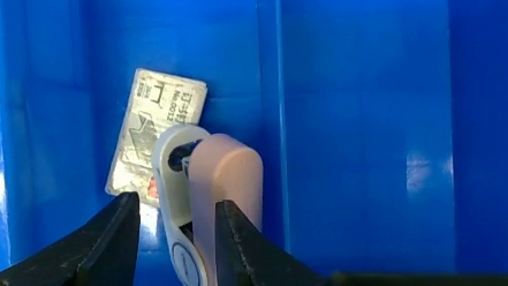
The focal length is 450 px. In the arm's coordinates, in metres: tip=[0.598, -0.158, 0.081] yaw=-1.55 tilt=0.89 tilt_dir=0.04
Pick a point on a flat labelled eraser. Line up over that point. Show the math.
Flat labelled eraser: at (152, 120)
Going straight down, the gripper lands at: (178, 201)
Offset right in the picture ≈ -0.011 m
Offset up in the picture ≈ 0.031 m
Picture right, in the arm's axes = (cos(yaw), sin(yaw)) = (cos(-1.55), sin(-1.55)) = (0.021, -1.000)
Picture up, in the arm's axes = (-sin(yaw), cos(yaw)) = (1.000, 0.021)
Move = offset right × picture right + offset up × picture up = -0.011 × (0.021, -1.000) + 0.031 × (1.000, 0.021) = (0.031, 0.012) m
New position = tip + move = (0.598, -0.158) + (0.031, 0.012) = (0.629, -0.146) m
Length of the move = √(0.031² + 0.012²) = 0.033 m
Already lined up (within 0.02 m)? 0.033 ≥ 0.02, so no
